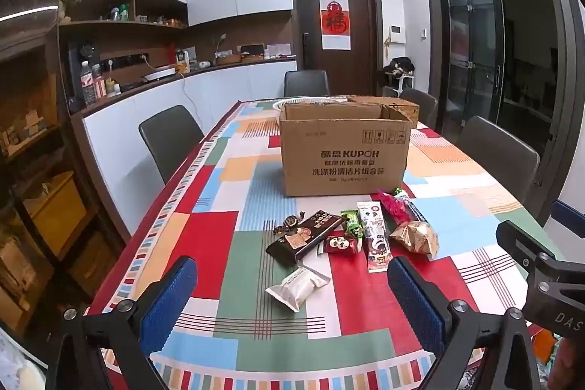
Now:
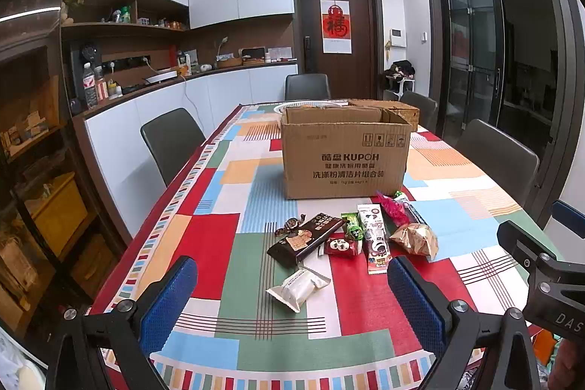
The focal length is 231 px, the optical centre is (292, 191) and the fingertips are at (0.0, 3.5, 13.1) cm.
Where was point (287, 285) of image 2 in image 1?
[287, 284]
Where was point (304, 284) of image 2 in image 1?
[303, 283]
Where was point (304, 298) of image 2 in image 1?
[303, 298]
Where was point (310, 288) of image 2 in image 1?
[309, 287]
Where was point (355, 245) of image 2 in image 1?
[354, 243]
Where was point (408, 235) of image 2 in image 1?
[408, 233]
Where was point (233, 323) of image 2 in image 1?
[232, 323]
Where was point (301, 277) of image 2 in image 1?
[301, 276]
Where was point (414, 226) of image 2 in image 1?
[414, 224]
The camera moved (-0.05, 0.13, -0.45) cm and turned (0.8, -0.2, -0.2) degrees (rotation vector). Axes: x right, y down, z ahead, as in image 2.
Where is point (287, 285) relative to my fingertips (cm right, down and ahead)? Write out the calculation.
In image 1: (287, 284)
Lens distortion: small
With the camera's turn undone = (287, 284) rotated by (-0.8, 0.2, 0.2) degrees = (287, 288)
Shift in y = 288 − 285 = 3 px, too small to triangulate
Estimated depth ≈ 25.4 cm
Right of the camera ≈ -0.5 cm
Down from the camera ≈ 10.8 cm
From the fingertips = (right, down, depth) − fingertips = (-0.5, 10.8, 25.4) − (0.0, 3.5, 13.1) = (-0.5, 7.3, 12.3) cm
Between the fingers? no
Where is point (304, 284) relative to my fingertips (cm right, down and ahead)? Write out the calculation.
In image 1: (303, 283)
Lens distortion: small
With the camera's turn undone = (303, 283) rotated by (-0.8, 0.2, 0.2) degrees = (304, 287)
Shift in y = 287 − 284 = 3 px, too small to triangulate
Estimated depth ≈ 25.4 cm
Right of the camera ≈ 1.4 cm
Down from the camera ≈ 10.8 cm
From the fingertips = (right, down, depth) − fingertips = (1.4, 10.8, 25.4) − (0.0, 3.5, 13.1) = (1.4, 7.3, 12.3) cm
Between the fingers? no
